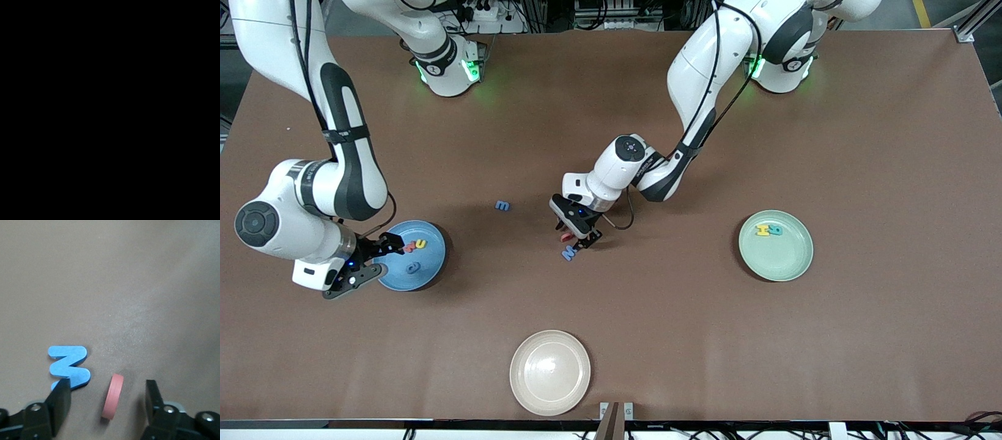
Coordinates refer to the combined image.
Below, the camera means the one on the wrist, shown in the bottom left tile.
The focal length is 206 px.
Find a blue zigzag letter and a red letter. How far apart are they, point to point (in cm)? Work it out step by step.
Blue zigzag letter: at (69, 367), depth: about 16.3 cm
Red letter: at (112, 396), depth: about 13.4 cm
Offset in the image plane: about 3.7 cm
Depth offset = 16.3 - 13.4 = 2.9 cm
Total distance = sqrt(offset in the image plane^2 + depth offset^2) = sqrt(3.7^2 + 2.9^2) = 4.7 cm
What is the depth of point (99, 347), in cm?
18.0
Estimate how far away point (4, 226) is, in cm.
23.1
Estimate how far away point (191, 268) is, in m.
0.23
